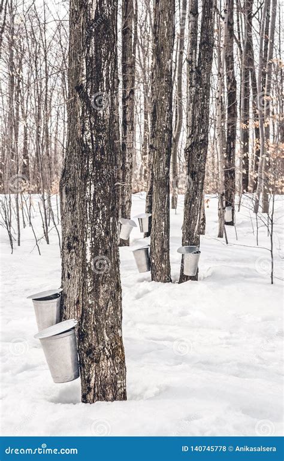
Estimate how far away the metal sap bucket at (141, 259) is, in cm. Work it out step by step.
Edges: (141, 247), (141, 273)
Actual size ≈ 37.7 cm
Size in pixels = 273 − 247 = 26 px
Focal length ≈ 380 px
Depth = focal length × actual size / size in pixels = 380 × 37.7 / 26 = 551.0 cm
